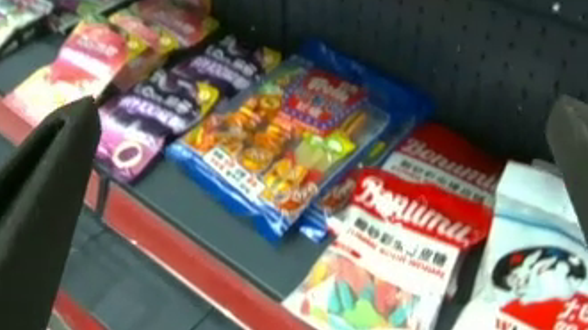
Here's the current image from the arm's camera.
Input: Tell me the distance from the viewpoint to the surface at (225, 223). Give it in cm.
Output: It's 56.9 cm away.
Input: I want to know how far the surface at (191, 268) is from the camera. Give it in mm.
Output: Approximately 562 mm.
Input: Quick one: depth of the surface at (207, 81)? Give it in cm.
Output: Maybe 69.2 cm.
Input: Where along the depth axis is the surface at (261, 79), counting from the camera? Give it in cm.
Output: Close to 66.7 cm.
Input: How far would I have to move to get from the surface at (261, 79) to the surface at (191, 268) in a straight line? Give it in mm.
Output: 229 mm
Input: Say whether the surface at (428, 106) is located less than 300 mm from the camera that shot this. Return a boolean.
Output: false
